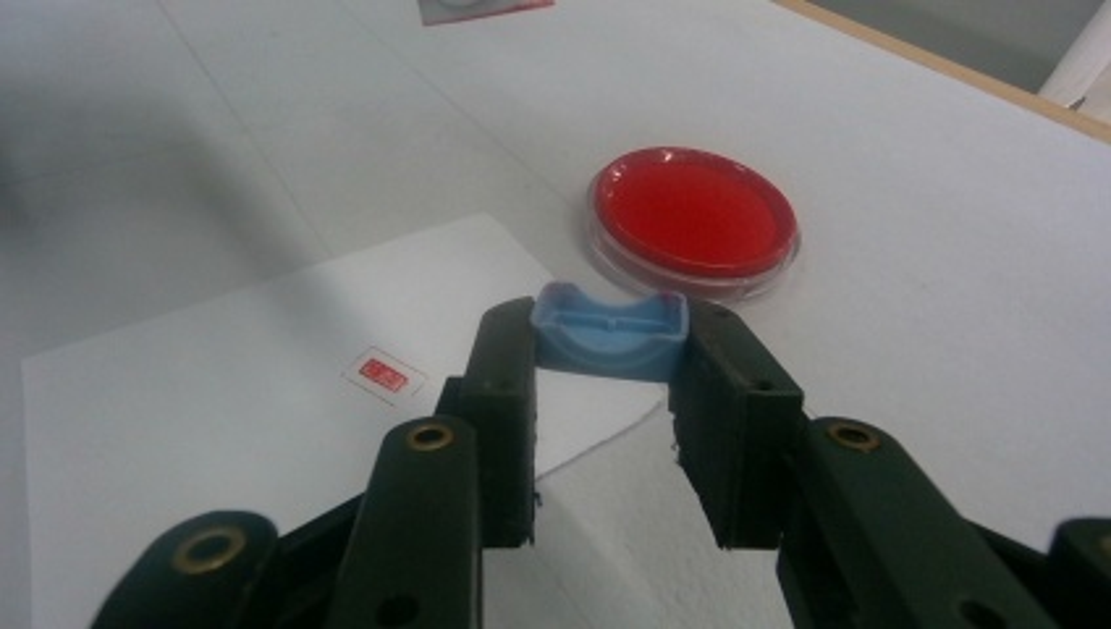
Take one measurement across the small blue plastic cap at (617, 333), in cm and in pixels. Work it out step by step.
Real span ≈ 2.2 cm
Endpoints: (532, 325), (686, 340)
Span in pixels = √((686 − 532)² + (340 − 325)²) = 155 px
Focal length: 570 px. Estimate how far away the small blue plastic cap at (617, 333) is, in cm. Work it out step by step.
Distance = focal length × real span / span in pixels = 570 × 2.2 / 155 = 8.1 cm
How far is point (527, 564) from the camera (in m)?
0.132
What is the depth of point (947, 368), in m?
0.187
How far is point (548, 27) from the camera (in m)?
0.355
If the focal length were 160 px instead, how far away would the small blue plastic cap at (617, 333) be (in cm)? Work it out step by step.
Distance = focal length × real span / span in pixels = 160 × 2.2 / 155 = 2.3 cm
